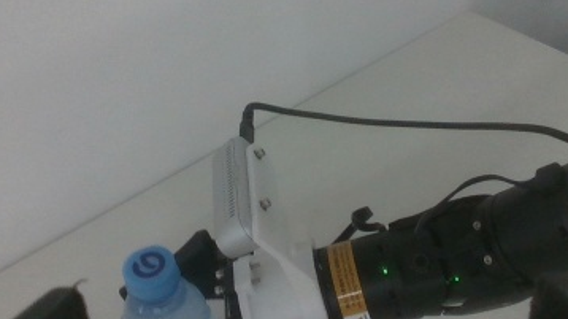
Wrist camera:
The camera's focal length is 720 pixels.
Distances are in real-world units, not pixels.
The distance of point (122,245) from point (530,10) is about 69cm.
As for point (530,10) and point (424,127), the farther away is point (530,10).
Straight-line distance, point (19,219) to point (424,127): 42cm.
Between point (202,162) and point (19,219), the one that comes first in depth is point (19,219).
From where the picture was taken, point (78,237) is about 70cm away.
The segment joining point (202,162) and point (467,232) has a length of 40cm.
